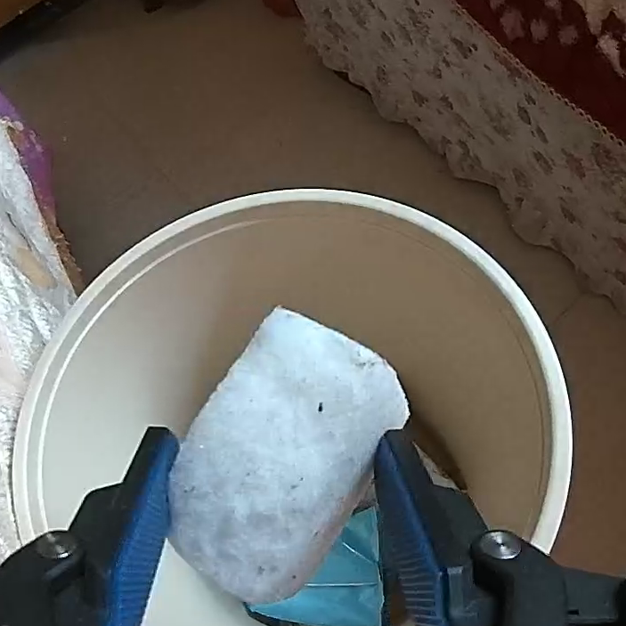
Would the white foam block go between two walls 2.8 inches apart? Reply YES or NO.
YES
